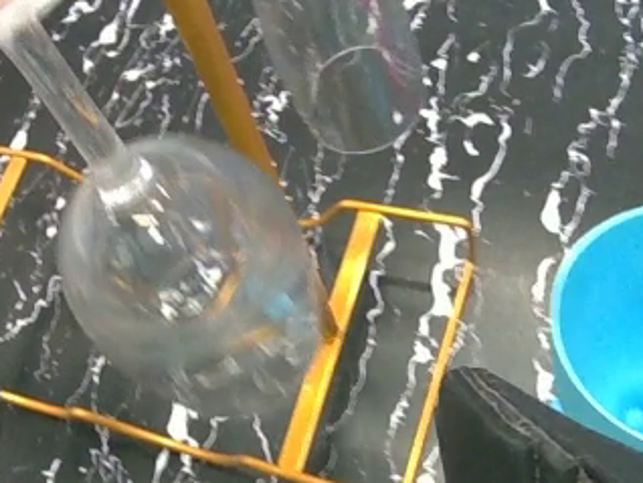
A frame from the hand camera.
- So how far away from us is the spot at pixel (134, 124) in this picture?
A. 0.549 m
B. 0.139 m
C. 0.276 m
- A.
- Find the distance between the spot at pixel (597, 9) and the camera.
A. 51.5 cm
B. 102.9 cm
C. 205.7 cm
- A.
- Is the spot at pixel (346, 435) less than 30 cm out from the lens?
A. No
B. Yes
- A.
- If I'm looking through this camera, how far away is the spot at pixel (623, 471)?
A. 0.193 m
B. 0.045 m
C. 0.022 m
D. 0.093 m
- D.
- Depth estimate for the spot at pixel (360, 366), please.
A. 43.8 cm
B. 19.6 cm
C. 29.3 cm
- A.
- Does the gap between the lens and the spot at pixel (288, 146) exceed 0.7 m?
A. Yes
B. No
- B.
